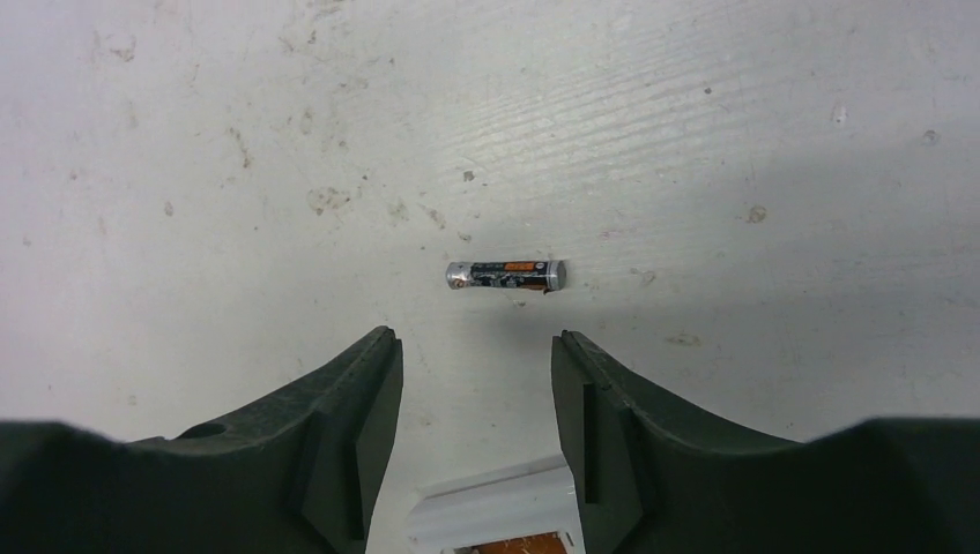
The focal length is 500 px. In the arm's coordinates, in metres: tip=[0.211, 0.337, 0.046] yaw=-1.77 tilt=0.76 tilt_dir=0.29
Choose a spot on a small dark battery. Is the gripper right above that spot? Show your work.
Small dark battery: pixel (535, 276)
Going straight down, the gripper lands at: (520, 305)
Offset right in the picture ≈ 0.009 m
Offset up in the picture ≈ 0.013 m
Picture right, in the arm's axes = (cos(yaw), sin(yaw)) = (cos(-1.77), sin(-1.77)) = (-0.198, -0.980)
Picture up, in the arm's axes = (-sin(yaw), cos(yaw)) = (0.980, -0.198)
Move = offset right × picture right + offset up × picture up = 0.009 × (-0.198, -0.980) + 0.013 × (0.980, -0.198) = (0.011, -0.011) m
New position = tip + move = (0.211, 0.337) + (0.011, -0.011) = (0.222, 0.326) m
Length of the move = √(0.011² + (-0.011)²) = 0.016 m
Lined up (within 0.02 m)? 0.016 < 0.02, so yes
